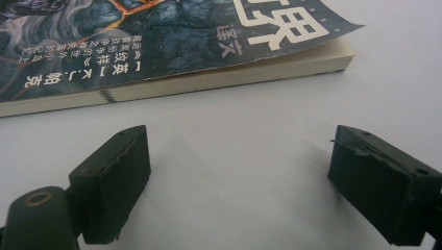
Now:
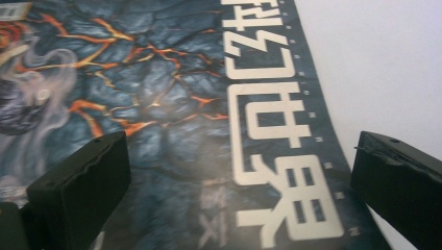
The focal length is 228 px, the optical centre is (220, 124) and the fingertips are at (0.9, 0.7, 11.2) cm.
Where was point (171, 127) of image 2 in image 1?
[184, 1]
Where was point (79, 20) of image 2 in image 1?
out of view
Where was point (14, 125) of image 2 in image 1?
[43, 9]
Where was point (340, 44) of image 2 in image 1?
out of view
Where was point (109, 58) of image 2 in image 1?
out of view
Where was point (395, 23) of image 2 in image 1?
out of view
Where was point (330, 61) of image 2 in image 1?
out of view
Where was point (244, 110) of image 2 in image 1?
out of view
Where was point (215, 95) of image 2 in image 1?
out of view
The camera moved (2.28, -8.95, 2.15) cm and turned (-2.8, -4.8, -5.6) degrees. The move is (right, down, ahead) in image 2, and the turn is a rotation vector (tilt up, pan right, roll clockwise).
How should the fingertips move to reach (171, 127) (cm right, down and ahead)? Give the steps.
In image 1: (184, 1)
Lens distortion: small
Without the rotation = (184, 1) rotated by (2.8, 4.8, 5.6) degrees = (216, -15)
Disparity in y = -15 − 127 = -142 px
Pixels from centre = -15 − 124 = -139 px
Depth = (focal length × move down − pixels from centre × move ahead) ÷ disparity = (228 × (-8.95) − (-139) × 2.15) ÷ (-142) = (-2040.6 − (-298.85)) ÷ (-142) = -1741.75 ÷ (-142) = 12.3 cm
Right of the camera = (x − centre x) × depth ÷ focal length = (171 − 220) × 12.3 ÷ 228 = -2.6 cm
Down from the camera = (y − centre y) × depth ÷ focal length = (127 − 124) × 12.3 ÷ 228 = 0.2 cm
Offset = (right, down, depth) − fingertips = (-2.6, 0.2, 12.3) − (0.9, 0.7, 11.2) = (-3.5, -0.5, 1.1) cm
Would the fingertips close on that exact spot? maybe
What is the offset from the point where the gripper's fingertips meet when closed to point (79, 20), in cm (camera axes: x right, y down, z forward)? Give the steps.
In image 1: out of view, so can't triangulate
Depth by eye ≈ 16.1 cm
Right of the camera ≈ -10.1 cm
Down from the camera ≈ -7.5 cm
Offset = (right, down, depth) − fingertips = (-10.1, -7.5, 16.1) − (0.9, 0.7, 11.2) = (-11.0, -8.2, 4.9) cm
Would the fingertips close on that exact spot? no
